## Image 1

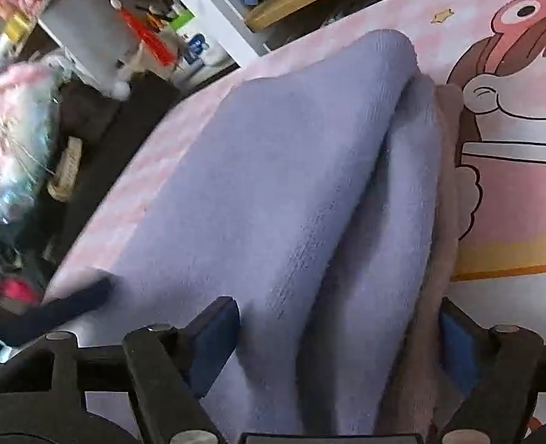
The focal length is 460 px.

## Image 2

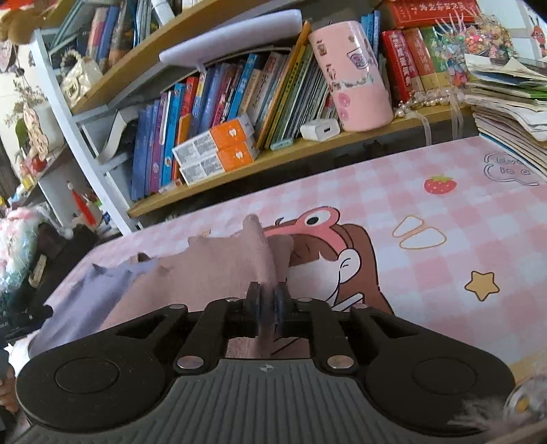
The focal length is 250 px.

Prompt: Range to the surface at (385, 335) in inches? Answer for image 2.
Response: 2.5

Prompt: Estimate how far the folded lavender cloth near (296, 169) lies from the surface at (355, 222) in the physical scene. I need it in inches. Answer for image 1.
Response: 1.4

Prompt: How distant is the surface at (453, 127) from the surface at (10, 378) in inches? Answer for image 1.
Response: 8.4

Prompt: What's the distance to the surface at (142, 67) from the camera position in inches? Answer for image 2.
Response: 15.9

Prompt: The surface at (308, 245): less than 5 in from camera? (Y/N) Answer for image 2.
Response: N

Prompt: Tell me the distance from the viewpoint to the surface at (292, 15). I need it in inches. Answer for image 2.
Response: 9.6

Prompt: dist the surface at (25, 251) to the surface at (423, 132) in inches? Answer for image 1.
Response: 25.3

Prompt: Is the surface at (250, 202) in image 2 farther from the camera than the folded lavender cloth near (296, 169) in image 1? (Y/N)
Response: Y

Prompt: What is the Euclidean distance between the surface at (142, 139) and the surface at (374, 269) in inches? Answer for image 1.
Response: 24.1

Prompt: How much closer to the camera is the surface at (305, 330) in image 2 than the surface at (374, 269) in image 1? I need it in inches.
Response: 1.7

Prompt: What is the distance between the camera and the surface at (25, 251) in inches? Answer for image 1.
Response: 24.7

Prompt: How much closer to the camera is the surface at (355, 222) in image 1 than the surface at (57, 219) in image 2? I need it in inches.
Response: 21.6

